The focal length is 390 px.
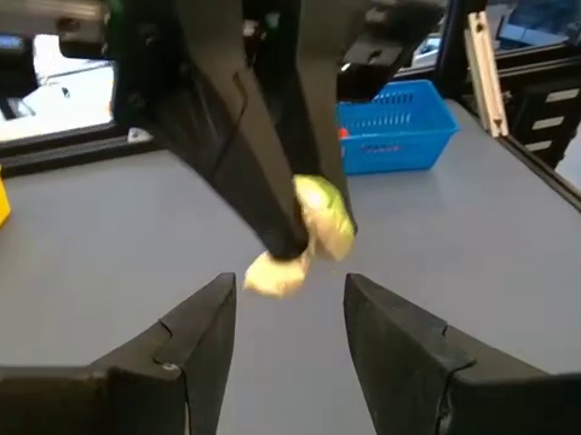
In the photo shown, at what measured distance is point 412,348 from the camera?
2.73 inches

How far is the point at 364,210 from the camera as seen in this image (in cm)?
40.6

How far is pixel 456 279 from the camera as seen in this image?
34.1 centimetres

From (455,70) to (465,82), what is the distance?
0.022 m

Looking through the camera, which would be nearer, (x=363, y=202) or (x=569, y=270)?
(x=569, y=270)

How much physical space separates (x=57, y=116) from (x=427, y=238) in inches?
20.98

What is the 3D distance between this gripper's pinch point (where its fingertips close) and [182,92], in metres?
0.066

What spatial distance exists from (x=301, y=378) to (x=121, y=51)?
24.8 cm

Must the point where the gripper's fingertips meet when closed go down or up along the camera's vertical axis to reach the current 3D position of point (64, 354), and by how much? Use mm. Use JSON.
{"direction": "down", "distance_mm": 90}

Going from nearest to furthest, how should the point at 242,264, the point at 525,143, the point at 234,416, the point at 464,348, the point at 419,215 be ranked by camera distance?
1. the point at 464,348
2. the point at 234,416
3. the point at 242,264
4. the point at 419,215
5. the point at 525,143

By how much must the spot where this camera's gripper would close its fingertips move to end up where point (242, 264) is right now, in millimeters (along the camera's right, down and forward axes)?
(-46, 23, 251)

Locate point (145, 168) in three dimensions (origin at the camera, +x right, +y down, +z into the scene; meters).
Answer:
(-0.181, -0.061, 0.476)

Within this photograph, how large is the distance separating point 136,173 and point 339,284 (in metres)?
0.289

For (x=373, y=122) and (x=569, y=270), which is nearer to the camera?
(x=569, y=270)

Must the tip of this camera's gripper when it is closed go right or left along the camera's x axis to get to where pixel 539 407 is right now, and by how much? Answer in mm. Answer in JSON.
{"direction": "right", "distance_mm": 26}

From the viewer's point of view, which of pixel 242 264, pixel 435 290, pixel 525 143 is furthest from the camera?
pixel 525 143

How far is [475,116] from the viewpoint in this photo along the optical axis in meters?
0.526

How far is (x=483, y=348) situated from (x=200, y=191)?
40.0 centimetres

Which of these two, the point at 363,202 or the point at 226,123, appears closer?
the point at 226,123

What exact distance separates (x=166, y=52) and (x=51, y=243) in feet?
1.198

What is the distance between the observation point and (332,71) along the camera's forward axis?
0.123m

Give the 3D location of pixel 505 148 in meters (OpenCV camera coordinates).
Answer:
(0.247, -0.080, 0.473)

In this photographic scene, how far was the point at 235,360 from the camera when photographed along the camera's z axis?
0.293 m

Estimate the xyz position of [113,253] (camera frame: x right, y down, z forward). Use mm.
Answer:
(-177, 36, 376)

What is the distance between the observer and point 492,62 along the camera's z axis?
0.492 meters

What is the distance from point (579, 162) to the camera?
169.0 cm

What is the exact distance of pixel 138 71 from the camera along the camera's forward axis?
106mm
